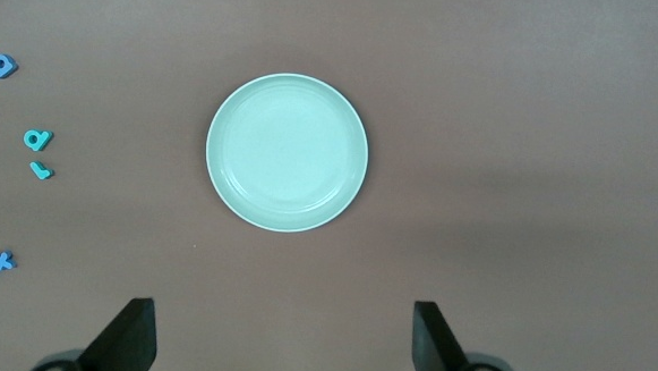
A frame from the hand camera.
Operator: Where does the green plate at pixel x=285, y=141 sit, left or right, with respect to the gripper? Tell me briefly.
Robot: From what I can see, left.
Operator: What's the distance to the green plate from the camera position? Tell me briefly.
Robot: About 556 millimeters from the camera.
